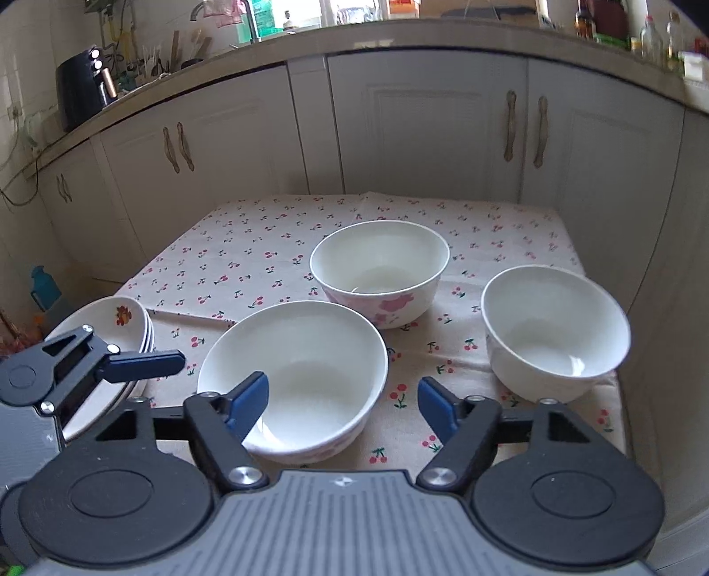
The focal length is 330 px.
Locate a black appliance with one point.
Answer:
(84, 88)

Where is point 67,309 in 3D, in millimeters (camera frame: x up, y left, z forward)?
(-28, 1377, 1220)

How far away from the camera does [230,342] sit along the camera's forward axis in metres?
0.21

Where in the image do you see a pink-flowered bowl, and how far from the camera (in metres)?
(379, 272), 0.318 metres

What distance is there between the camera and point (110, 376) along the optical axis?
0.15 meters

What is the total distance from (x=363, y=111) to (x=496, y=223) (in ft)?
1.25

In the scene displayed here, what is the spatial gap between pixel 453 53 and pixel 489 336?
55.3cm

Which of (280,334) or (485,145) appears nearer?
(280,334)

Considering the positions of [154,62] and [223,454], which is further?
[154,62]

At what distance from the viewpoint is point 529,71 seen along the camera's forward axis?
41.0 cm

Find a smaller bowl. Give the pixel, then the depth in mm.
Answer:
(554,328), 227 mm

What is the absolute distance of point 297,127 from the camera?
2.111 ft

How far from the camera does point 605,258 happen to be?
0.58 m

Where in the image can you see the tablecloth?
[248,252]

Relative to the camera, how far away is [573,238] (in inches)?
23.18

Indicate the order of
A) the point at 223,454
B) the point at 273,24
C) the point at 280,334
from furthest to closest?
the point at 273,24 > the point at 280,334 > the point at 223,454

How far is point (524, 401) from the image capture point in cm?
19.3

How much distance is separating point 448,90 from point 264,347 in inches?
22.37

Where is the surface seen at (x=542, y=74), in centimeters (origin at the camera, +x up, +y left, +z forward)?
(41.3, -35.7, 40.3)

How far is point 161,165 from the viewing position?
2.662ft

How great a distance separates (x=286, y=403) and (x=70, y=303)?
168.2 cm
